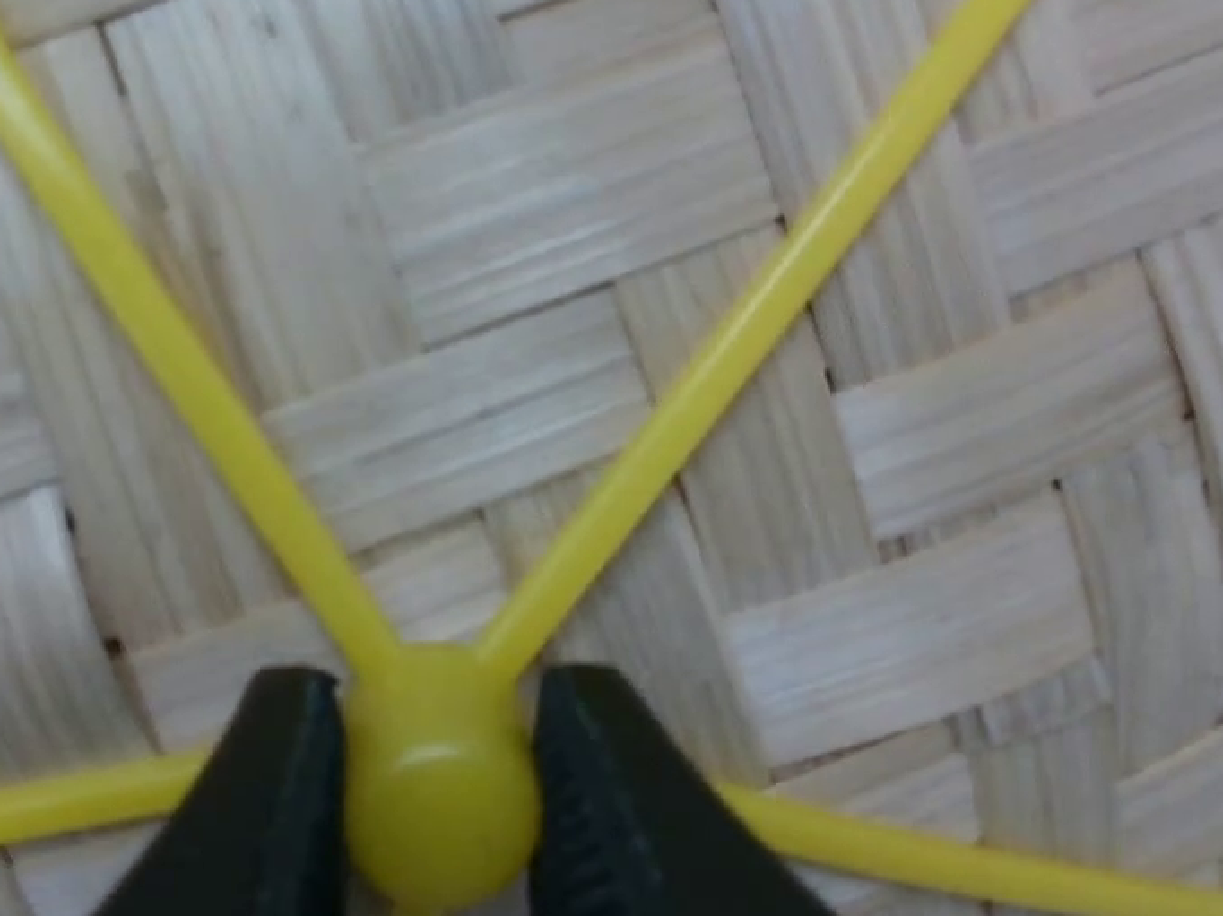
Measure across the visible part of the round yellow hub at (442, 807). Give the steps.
Actual size ≈ 1.8 cm
Edges: (440, 645), (444, 909)
Size in pixels = sqrt((444 - 440)^2 + (909 - 645)^2) = 264 px
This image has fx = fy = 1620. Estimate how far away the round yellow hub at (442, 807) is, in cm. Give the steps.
Depth = focal length * actual size / size in pixels = 1620 * 1.8 / 264 = 11.0 cm
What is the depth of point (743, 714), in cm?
12.0
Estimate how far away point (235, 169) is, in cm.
11.4
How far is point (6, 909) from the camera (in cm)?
11.8
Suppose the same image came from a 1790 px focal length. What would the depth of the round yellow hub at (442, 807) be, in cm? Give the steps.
Depth = focal length * actual size / size in pixels = 1790 * 1.8 / 264 = 12.2 cm
